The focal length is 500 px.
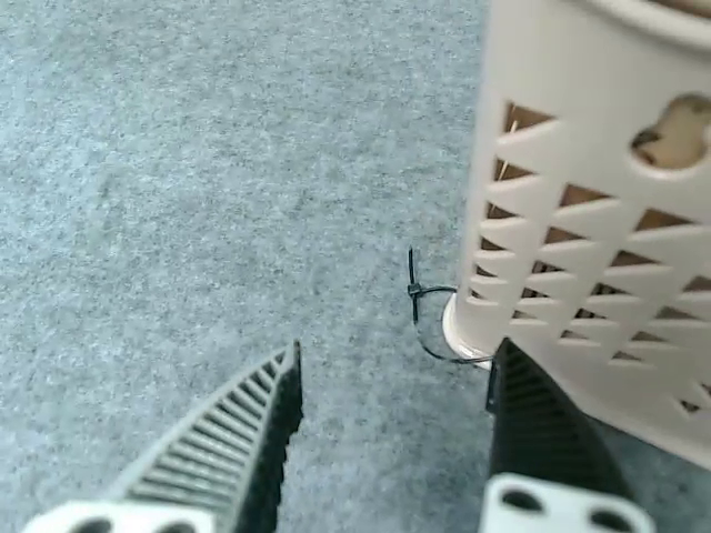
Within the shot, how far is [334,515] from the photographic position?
18.0 centimetres

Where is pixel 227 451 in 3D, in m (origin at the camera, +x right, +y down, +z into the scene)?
(-0.022, 0.033, 0.089)

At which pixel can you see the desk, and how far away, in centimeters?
(168, 146), 27.7 centimeters

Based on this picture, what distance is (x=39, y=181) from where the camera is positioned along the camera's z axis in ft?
0.90

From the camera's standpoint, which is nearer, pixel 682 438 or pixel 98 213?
pixel 682 438

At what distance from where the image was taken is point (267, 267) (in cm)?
23.4

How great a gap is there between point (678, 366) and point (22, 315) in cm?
26.1

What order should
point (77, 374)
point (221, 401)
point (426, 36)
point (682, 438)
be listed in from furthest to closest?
point (426, 36)
point (77, 374)
point (682, 438)
point (221, 401)

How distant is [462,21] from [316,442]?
0.26 m

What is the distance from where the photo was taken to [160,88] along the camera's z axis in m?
0.30

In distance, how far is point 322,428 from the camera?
0.20m

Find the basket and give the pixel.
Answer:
(578, 222)

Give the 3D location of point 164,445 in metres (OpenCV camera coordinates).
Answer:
(-0.034, 0.032, 0.090)

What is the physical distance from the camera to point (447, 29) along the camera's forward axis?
0.30m

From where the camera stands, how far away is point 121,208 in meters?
0.26

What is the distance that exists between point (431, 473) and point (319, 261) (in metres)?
0.10

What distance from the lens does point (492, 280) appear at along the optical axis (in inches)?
6.16

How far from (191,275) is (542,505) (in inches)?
7.68

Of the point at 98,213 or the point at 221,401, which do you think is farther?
the point at 98,213
